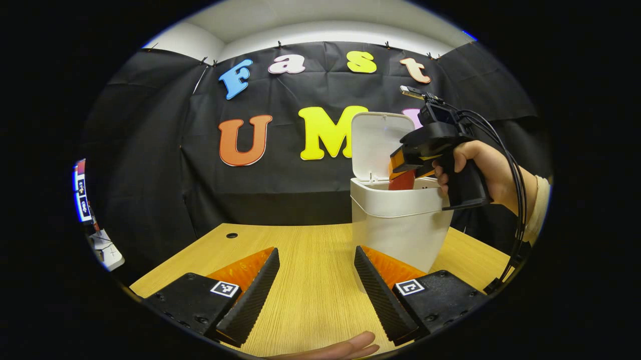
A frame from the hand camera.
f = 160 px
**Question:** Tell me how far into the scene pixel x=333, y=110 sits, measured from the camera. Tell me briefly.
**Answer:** I'd say 69.7 cm.

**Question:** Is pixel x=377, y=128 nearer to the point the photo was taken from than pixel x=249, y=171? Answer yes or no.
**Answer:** Yes

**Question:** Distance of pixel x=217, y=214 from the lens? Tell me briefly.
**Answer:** It's 72.8 cm away.

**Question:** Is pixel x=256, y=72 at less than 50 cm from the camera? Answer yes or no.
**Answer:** No

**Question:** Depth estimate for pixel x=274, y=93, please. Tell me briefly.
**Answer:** Looks like 67.4 cm.

